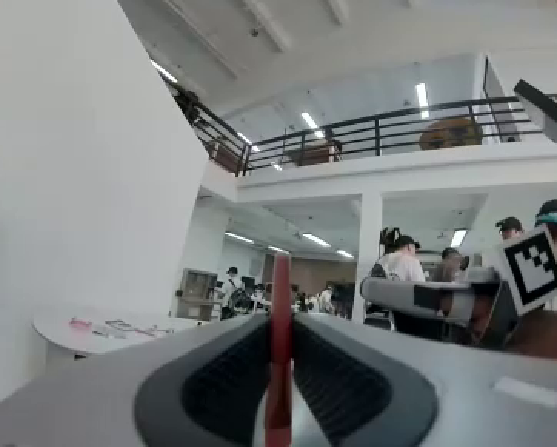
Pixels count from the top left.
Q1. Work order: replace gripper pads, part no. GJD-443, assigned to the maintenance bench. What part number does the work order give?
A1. GJD-443

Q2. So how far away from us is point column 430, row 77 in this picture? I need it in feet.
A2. 14.8 ft

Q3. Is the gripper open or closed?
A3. Closed on an object

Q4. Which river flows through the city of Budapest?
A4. The Danube

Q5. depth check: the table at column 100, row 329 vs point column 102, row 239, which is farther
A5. point column 102, row 239

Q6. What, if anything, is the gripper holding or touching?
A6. It appears to be holding a thin, upright red object between its dark fingers.

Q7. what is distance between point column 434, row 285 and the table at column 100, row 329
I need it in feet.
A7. 4.1 ft

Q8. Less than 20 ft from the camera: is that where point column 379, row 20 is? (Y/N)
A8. Y

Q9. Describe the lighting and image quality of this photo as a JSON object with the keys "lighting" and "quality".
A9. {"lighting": "bright indoor light with ceiling strip lights", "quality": "low resolution and slightly soft, with wide-angle distortion"}

